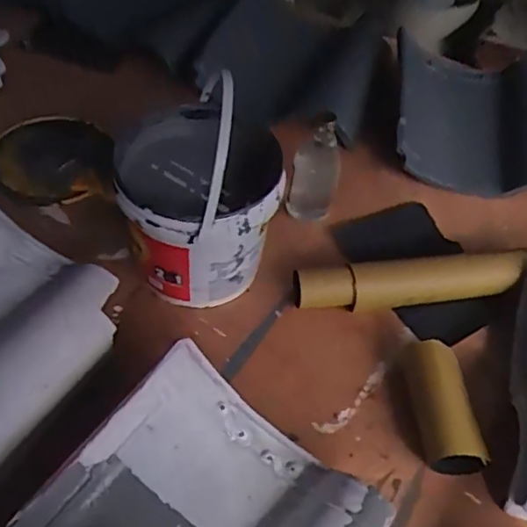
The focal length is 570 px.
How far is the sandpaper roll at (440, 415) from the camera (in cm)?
64.9
